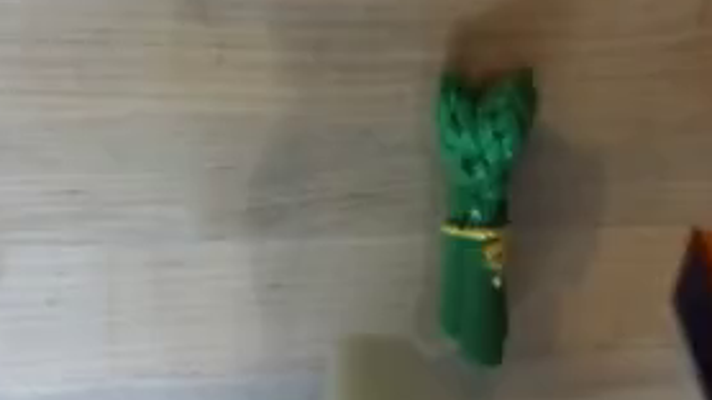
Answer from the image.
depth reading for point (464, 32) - 0.33 m
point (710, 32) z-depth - 0.35 m
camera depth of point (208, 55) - 0.32 m
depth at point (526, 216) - 0.34 m
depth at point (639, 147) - 0.35 m
